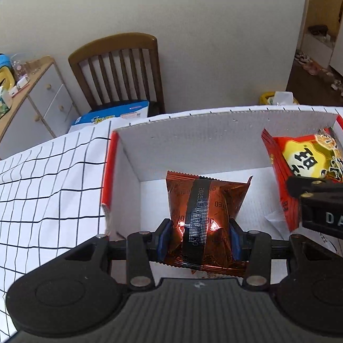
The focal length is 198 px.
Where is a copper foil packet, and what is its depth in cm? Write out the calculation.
Pixel: (204, 200)
Opposite edges: (202, 270), (208, 178)
Size in pixels = sqrt((208 - 202)^2 + (270 - 178)^2) = 92 px
Physical size ≈ 6.5 cm
Distance = focal length * physical size / size in pixels = 198 * 6.5 / 92 = 14.0 cm
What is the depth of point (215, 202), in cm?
13.2
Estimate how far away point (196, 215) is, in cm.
12.6
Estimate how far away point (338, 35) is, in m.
1.346
